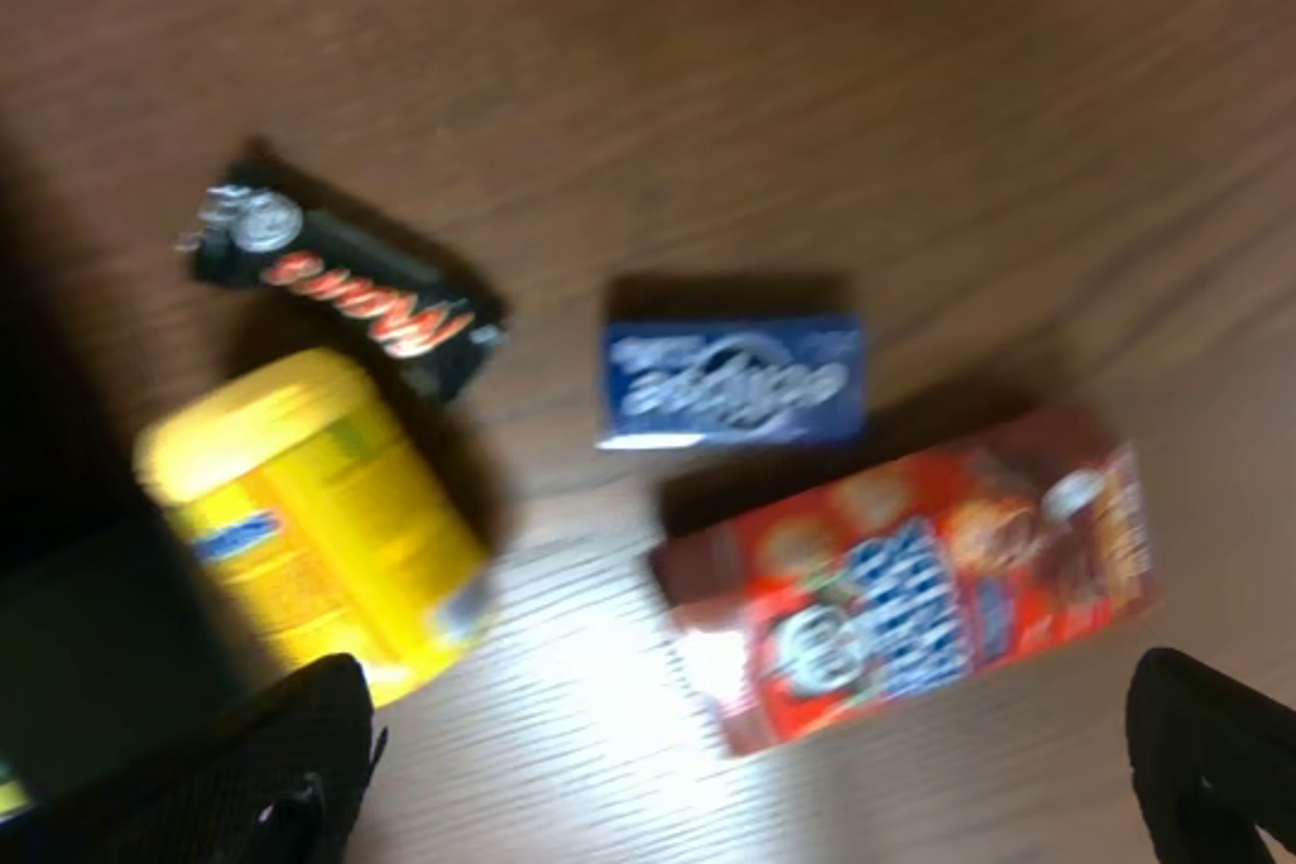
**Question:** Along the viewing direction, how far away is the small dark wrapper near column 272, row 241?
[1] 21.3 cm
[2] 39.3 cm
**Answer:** [1] 21.3 cm

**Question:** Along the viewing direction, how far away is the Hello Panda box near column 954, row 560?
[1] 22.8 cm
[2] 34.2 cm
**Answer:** [1] 22.8 cm

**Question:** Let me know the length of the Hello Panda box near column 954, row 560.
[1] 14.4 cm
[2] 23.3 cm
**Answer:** [1] 14.4 cm

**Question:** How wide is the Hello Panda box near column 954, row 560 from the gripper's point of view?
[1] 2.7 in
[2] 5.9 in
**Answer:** [1] 2.7 in

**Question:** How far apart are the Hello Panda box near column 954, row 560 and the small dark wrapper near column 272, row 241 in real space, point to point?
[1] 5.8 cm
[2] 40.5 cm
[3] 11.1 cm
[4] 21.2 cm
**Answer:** [4] 21.2 cm

